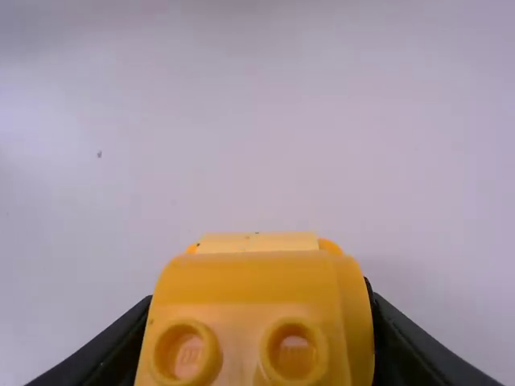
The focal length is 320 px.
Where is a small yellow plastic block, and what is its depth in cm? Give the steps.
Position in the image: (256, 309)
Endpoints: (150, 309), (369, 309)
Span in pixels = 369 - 150 = 219 px
Actual span ≈ 4.9 cm
Depth = focal length × actual span / span in pixels = 320 × 4.9 / 219 = 7.2 cm
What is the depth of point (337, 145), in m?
0.15
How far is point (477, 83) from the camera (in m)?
0.16
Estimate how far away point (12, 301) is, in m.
0.12
